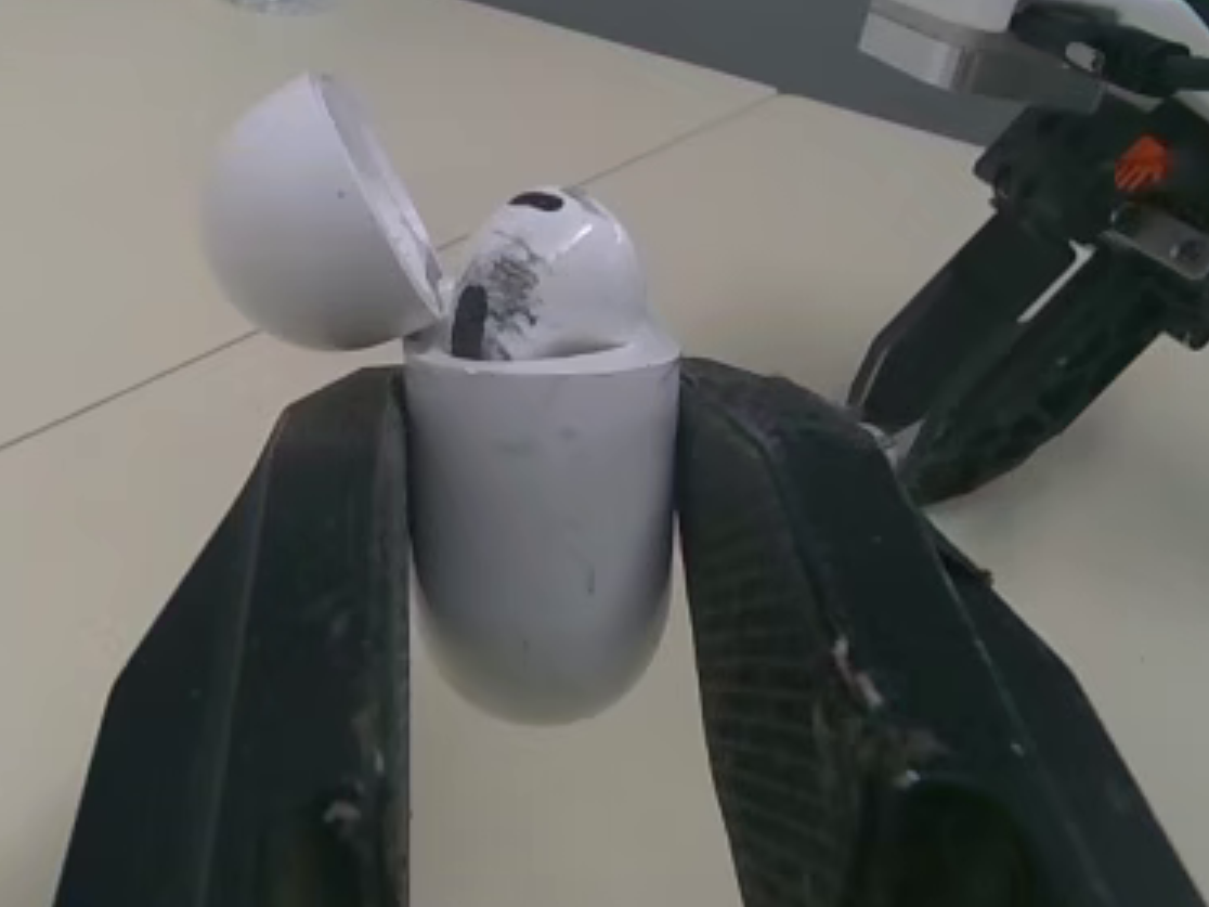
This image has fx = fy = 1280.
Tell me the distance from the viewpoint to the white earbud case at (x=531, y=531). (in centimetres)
8.7 cm.
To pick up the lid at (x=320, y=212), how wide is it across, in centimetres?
1.5 cm.
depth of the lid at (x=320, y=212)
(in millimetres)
89 mm.
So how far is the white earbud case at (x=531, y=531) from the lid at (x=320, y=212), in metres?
0.026 m.
